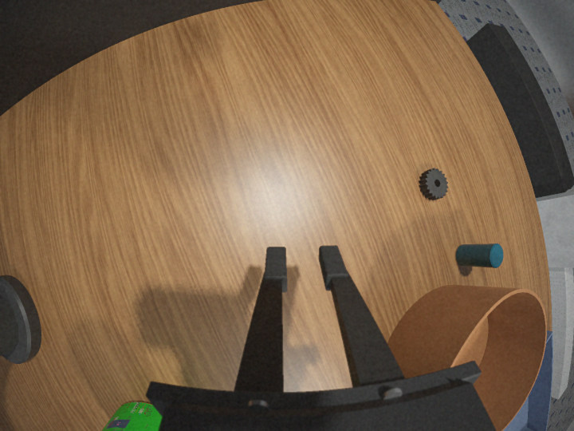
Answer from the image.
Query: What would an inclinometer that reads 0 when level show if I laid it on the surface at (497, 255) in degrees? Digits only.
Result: 0
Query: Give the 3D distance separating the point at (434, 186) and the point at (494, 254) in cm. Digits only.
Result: 8.5
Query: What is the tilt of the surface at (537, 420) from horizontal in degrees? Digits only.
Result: 90
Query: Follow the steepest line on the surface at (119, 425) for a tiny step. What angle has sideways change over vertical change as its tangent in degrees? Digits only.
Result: 0
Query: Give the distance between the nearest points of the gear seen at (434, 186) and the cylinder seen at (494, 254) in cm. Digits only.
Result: 5.5
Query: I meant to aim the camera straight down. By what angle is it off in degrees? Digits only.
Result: 10
